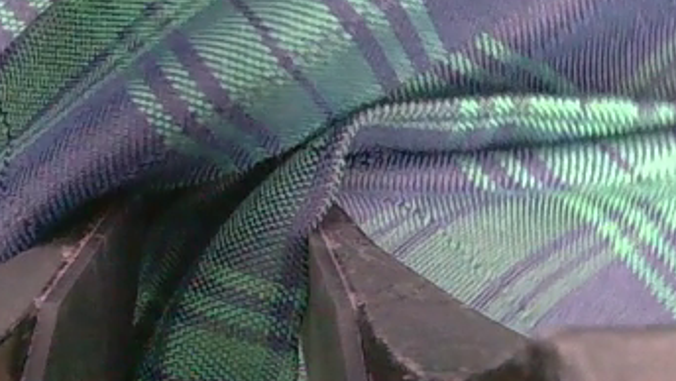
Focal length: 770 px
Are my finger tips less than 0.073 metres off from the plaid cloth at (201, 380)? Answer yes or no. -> Yes
